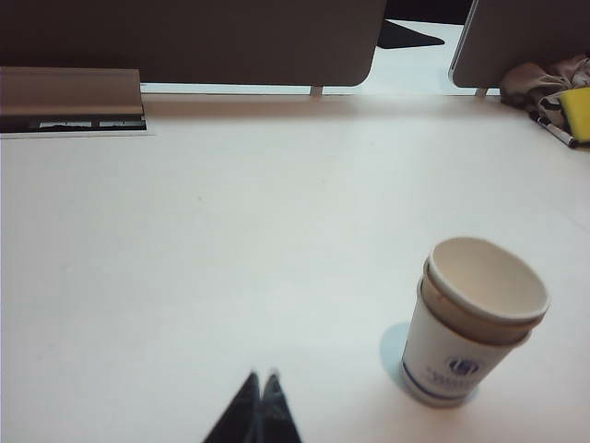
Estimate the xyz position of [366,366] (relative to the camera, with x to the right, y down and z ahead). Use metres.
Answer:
(0.050, 0.114, 0.332)

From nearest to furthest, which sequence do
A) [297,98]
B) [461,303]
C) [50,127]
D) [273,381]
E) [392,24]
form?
[461,303]
[273,381]
[50,127]
[297,98]
[392,24]

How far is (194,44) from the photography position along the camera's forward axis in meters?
0.666

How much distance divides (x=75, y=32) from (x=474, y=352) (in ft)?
2.137

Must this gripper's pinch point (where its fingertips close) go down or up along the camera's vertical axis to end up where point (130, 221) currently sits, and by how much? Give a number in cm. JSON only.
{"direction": "up", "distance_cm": 4.0}

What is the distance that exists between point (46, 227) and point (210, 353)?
22.1 cm

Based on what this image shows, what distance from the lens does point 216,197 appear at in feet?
1.609

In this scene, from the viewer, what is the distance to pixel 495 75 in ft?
2.971

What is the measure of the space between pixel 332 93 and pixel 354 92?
5.2 centimetres

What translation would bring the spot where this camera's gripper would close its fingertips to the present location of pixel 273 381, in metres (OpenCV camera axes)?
(-0.013, 0.080, 0.215)

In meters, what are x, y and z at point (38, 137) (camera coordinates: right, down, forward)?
(-0.343, -0.111, 0.544)

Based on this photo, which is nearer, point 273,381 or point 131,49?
point 273,381

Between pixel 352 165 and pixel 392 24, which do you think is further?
pixel 392 24

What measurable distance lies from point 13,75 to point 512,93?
90.6cm

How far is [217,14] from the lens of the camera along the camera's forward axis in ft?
2.128

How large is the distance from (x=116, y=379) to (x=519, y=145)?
72.8cm

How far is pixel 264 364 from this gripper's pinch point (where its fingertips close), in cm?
23.7

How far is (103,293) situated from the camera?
14.00 inches

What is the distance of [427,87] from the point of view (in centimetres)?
94.8

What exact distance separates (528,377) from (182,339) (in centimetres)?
28.3

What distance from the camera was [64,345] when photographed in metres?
0.311

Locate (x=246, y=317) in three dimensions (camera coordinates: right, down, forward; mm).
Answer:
(-48, 80, 355)

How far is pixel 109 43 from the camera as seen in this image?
24.56 inches

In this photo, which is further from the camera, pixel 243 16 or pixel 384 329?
pixel 243 16

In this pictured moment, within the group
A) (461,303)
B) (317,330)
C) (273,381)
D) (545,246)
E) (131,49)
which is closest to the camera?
(461,303)

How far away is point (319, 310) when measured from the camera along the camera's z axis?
372 mm

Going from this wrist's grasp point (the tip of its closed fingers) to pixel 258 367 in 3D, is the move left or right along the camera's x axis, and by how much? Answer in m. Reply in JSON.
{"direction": "left", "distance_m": 0.024}
